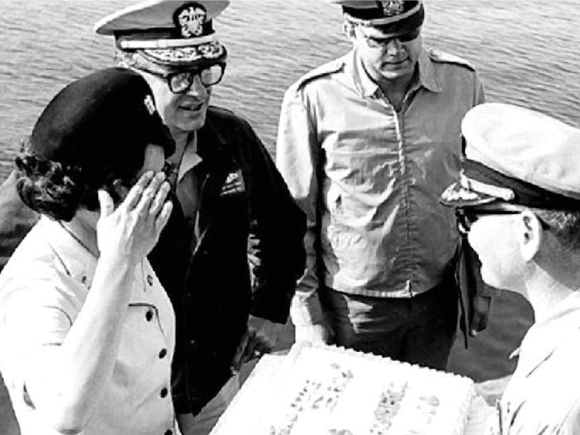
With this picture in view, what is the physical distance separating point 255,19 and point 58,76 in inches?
129

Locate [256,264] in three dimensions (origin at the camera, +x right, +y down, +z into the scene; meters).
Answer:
(-0.15, 0.21, 4.12)

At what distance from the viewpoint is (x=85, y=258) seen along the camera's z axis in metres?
2.76

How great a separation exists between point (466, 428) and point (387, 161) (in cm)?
138

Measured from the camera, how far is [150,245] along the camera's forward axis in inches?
105

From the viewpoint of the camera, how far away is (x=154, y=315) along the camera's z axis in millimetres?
3004

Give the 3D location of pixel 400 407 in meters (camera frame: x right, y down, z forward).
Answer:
(0.39, 0.67, 3.30)

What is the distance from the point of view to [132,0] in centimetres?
1393

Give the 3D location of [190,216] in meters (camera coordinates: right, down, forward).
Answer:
(-0.39, 0.00, 3.68)

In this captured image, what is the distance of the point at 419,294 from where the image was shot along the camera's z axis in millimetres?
4361

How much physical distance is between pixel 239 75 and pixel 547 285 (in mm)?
9312

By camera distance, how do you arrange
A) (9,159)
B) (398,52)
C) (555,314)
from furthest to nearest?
(9,159) > (398,52) > (555,314)

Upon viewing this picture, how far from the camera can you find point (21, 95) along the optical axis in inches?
430

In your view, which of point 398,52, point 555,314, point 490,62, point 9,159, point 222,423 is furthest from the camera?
point 490,62

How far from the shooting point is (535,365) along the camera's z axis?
2.50m

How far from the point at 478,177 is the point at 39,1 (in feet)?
40.7

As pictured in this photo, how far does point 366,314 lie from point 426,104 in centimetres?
102

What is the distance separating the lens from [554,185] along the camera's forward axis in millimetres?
2388

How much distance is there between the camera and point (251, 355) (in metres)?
4.17

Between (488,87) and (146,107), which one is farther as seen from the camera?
(488,87)

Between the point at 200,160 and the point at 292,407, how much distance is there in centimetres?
104

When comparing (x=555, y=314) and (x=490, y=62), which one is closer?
(x=555, y=314)

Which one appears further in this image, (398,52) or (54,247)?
(398,52)
